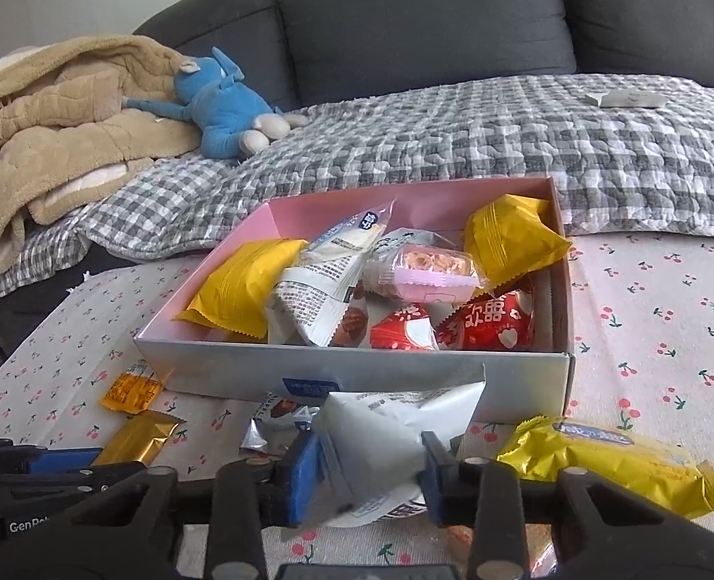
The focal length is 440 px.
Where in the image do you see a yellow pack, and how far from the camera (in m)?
[612,462], 0.123 m

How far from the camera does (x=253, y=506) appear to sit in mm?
73

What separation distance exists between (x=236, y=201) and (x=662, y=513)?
471 mm

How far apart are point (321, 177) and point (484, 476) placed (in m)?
0.39

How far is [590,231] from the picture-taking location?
1.046ft

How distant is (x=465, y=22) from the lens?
72.0cm

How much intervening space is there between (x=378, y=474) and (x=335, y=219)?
29.8 centimetres

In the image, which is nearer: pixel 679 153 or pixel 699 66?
pixel 679 153

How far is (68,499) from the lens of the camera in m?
0.14

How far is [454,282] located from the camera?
207 millimetres

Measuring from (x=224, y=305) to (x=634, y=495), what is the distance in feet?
0.85

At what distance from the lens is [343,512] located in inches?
4.70

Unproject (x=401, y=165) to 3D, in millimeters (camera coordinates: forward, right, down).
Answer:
(407, 41, -116)

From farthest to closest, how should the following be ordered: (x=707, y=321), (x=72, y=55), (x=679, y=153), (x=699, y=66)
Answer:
1. (x=72, y=55)
2. (x=699, y=66)
3. (x=679, y=153)
4. (x=707, y=321)

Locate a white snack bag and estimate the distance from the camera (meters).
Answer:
[395, 429], 0.122 meters

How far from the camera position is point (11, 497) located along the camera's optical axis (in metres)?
0.12

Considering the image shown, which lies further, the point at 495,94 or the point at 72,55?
the point at 72,55

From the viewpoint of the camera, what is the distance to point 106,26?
1.15m

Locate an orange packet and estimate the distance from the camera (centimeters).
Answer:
(132, 393), 28.4 centimeters

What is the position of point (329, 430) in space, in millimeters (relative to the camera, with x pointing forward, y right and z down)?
(128, -8, 41)

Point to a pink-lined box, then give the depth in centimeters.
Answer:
(346, 372), 20.8 centimeters
